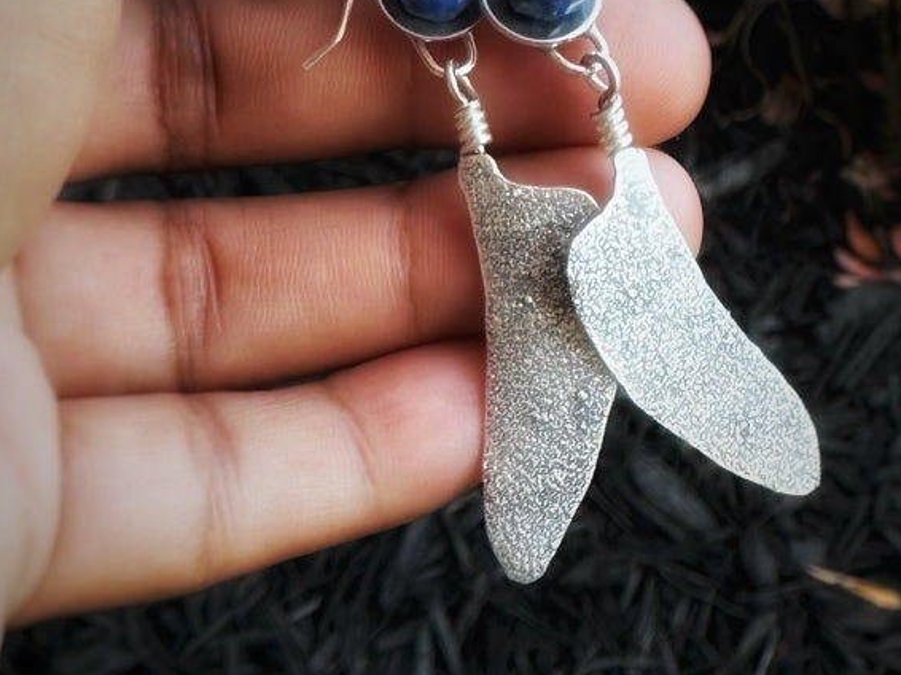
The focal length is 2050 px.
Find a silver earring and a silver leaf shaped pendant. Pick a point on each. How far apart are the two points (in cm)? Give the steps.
Silver earring: at (557, 236), depth: about 16.2 cm
Silver leaf shaped pendant: at (532, 366), depth: about 16.2 cm
Difference in the image plane: about 1.1 cm
Depth difference = 16.2 - 16.2 = 0.0 cm
Straight-line distance = sqrt(difference in the image plane^2 + depth difference^2) = sqrt(1.1^2 + 0.0^2) = 1.1 cm
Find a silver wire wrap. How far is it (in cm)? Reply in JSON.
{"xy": [605, 89], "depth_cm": 16.4}
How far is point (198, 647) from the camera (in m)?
0.176
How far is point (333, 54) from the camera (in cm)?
17.2
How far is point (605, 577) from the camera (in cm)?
17.5
